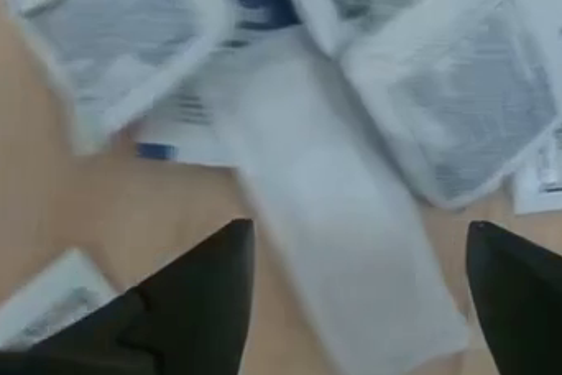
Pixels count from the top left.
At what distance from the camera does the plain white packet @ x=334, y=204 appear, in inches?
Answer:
~5.1 inches
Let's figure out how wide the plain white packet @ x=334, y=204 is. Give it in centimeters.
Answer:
~3.3 centimeters
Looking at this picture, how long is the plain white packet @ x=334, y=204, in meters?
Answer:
~0.086 meters
